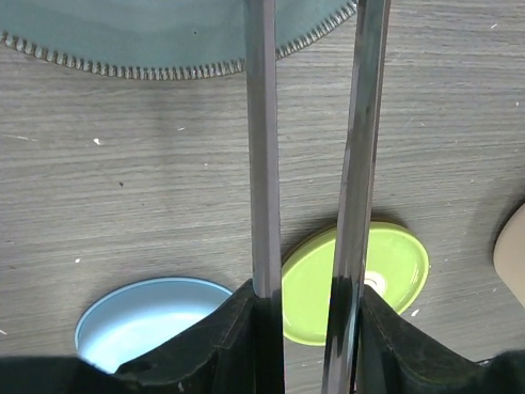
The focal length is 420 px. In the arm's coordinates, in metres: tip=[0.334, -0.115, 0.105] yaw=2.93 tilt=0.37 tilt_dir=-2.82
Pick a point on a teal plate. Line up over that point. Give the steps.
Teal plate: pixel (165, 31)
Where the gripper would land: (252, 165)
Error right in the image: about -0.030 m
Error up in the image: about 0.071 m
Image right, in the arm's axes = (cos(yaw), sin(yaw)) = (cos(2.93), sin(2.93)) = (-0.978, 0.210)
Image up, in the arm's axes = (-sin(yaw), cos(yaw)) = (-0.210, -0.978)
Move = error right * image right + error up * image up = -0.030 * (-0.978, 0.210) + 0.071 * (-0.210, -0.978) = (0.014, -0.076) m
Target = tip + move = (0.334, -0.115) + (0.014, -0.076) = (0.348, -0.191) m
Distance to move = sqrt(0.014^2 + (-0.076)^2) = 0.077 m
Already lined up (within 0.02 m)? 0.077 >= 0.02, so no
